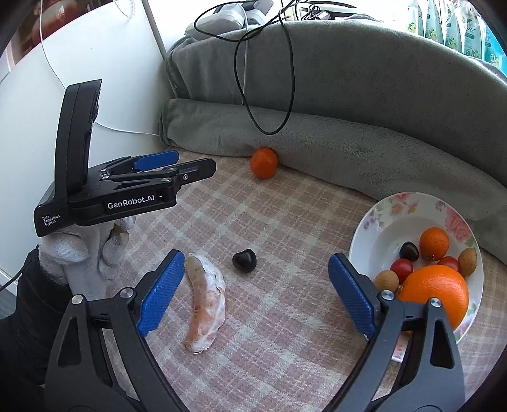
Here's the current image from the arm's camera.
the dark cherry at (243,260) broader than 3.5 cm
Answer yes or no.
=> no
How wide is the tangerine at (263,162), for grasping purposes?
=> roughly 3.7 cm
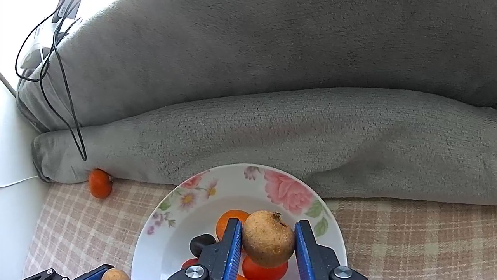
the round brown rough-skinned fruit at (267,238) broader than 1.3 cm
Answer yes or no.
=> yes
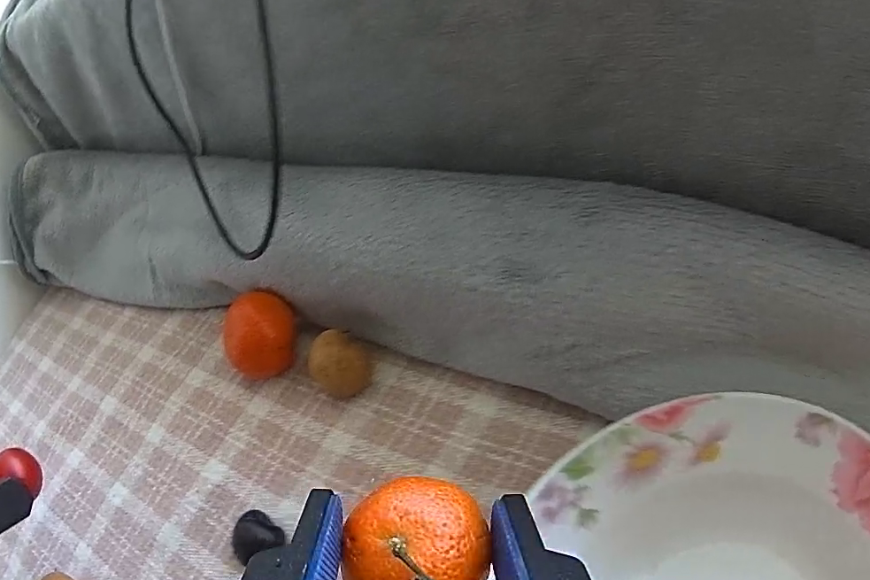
the small brown fruit at (341,364) broader than 2 cm
Answer yes or no.
=> yes
